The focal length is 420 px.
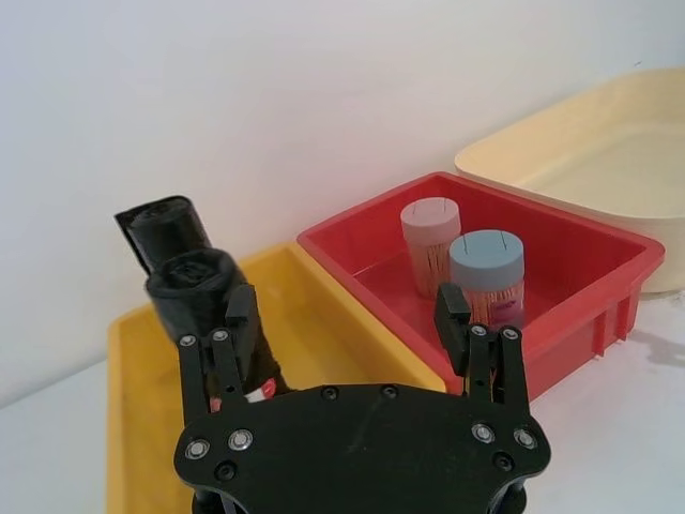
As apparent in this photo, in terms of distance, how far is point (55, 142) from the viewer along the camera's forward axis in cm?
32.2

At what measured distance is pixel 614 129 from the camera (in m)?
0.617

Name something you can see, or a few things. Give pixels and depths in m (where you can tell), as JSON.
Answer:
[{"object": "yellow bin", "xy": [124, 407]}, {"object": "red bin", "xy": [582, 310], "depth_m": 0.252}, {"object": "garbage bag", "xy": [198, 305]}]

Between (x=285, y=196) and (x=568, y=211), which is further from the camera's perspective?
(x=285, y=196)

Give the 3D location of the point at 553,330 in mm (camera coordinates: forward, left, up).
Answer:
(242, -123, -41)

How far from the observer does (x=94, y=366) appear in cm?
41.6

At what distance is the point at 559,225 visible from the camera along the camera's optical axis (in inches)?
13.14

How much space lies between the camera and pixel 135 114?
1.136 feet

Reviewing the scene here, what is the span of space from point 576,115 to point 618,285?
0.425m

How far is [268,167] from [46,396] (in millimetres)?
300

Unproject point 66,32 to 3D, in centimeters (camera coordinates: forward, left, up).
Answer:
(30.8, 20.3, 16.7)

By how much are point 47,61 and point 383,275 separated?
330 mm

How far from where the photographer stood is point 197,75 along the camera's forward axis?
364mm

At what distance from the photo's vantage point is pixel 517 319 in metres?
0.310

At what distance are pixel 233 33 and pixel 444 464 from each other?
1.268 ft

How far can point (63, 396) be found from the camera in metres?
0.387

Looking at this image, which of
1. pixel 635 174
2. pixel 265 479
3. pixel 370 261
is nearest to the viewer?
pixel 265 479
